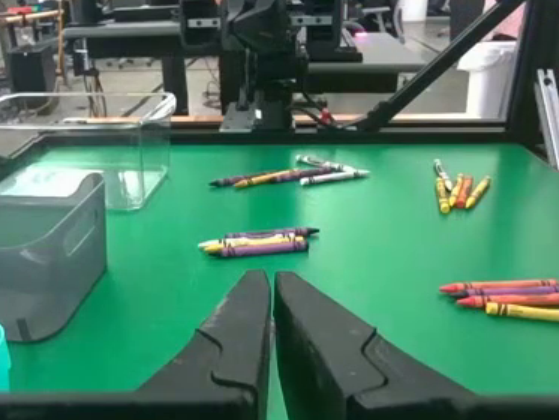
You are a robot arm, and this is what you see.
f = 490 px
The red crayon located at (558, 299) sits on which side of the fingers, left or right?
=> Right!
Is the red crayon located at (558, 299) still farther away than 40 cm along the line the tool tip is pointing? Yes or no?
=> no
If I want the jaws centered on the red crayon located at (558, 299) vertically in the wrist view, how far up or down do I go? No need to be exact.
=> You need 13 cm down.
